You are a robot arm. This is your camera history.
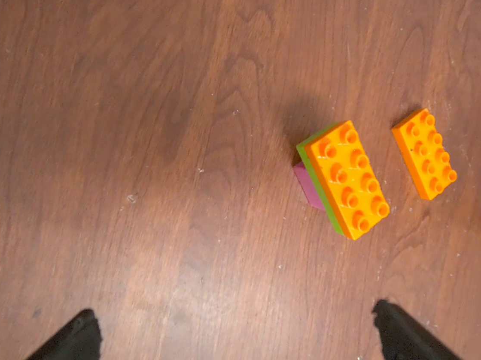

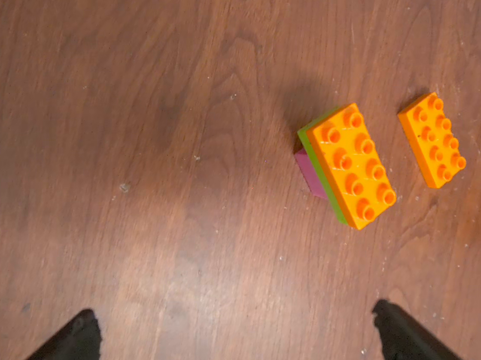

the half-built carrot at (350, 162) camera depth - 163mm
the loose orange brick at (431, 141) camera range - 215mm
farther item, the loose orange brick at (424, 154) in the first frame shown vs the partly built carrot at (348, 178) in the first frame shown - the loose orange brick
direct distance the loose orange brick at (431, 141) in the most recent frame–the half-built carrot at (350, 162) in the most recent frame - 97mm
